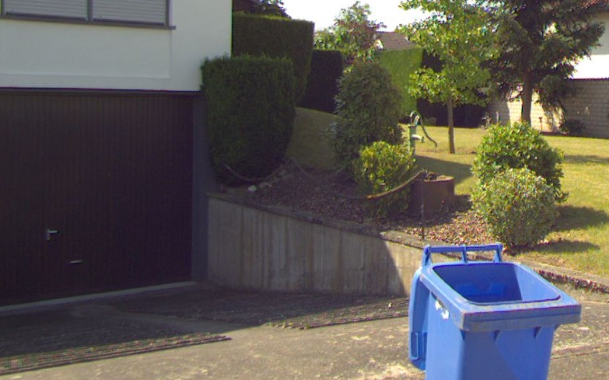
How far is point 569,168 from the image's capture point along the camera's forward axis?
11.2m

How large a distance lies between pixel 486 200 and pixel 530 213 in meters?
0.45

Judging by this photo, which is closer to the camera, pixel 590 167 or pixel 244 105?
pixel 590 167

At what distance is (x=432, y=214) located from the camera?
9.19 meters

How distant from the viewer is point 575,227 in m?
7.79

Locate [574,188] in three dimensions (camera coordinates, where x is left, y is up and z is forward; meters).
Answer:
(-3.41, -0.01, 9.37)

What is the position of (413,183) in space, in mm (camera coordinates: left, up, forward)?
(-1385, 75, 9643)

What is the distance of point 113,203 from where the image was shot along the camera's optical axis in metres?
13.1

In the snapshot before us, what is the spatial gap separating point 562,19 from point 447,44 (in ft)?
30.5

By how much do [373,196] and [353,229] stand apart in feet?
2.06

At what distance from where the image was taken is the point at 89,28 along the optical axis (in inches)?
482

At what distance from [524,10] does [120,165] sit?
12730 mm

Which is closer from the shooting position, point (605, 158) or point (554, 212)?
point (554, 212)

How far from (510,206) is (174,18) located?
7.45 m

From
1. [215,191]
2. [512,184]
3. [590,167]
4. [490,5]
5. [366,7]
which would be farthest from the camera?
[366,7]

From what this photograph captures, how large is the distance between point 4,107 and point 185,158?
9.39 ft

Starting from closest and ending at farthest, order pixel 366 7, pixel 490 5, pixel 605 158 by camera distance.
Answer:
pixel 605 158 < pixel 490 5 < pixel 366 7

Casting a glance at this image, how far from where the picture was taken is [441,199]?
964 cm

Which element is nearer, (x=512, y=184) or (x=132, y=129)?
(x=512, y=184)

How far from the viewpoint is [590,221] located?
7.98 meters

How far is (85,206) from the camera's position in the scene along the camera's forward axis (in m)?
12.9

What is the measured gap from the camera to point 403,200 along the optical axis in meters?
9.57

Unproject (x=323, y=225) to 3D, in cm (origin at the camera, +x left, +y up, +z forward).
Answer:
(-27, -43, 989)
